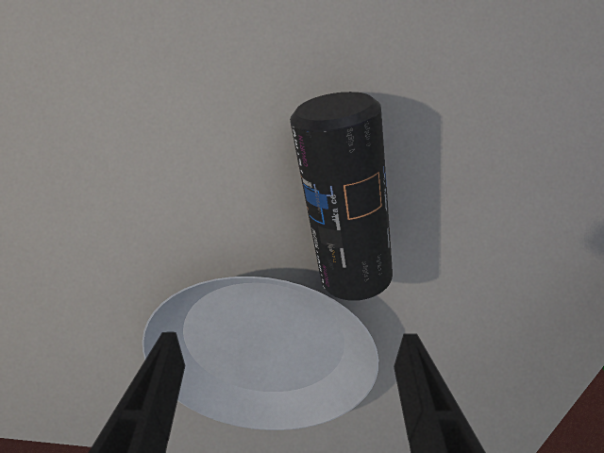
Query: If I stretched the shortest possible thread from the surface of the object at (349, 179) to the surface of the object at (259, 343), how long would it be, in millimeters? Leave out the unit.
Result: 10
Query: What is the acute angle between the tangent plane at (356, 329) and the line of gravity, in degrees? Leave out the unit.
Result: 48
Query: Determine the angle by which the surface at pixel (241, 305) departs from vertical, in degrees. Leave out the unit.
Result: 90
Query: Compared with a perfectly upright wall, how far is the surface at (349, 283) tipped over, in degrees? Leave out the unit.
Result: 81
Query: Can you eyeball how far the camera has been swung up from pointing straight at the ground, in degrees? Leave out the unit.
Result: 35
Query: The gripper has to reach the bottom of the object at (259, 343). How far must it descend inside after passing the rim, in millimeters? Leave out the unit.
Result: 25
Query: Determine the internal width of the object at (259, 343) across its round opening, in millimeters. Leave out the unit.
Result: 207
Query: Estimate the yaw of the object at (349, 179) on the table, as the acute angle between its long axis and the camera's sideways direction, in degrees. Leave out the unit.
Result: 80
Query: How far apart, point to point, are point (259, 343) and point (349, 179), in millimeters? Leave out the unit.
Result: 221
